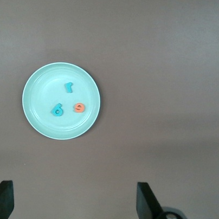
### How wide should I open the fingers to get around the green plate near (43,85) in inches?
7.9in

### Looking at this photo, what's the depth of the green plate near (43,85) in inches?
21.5in

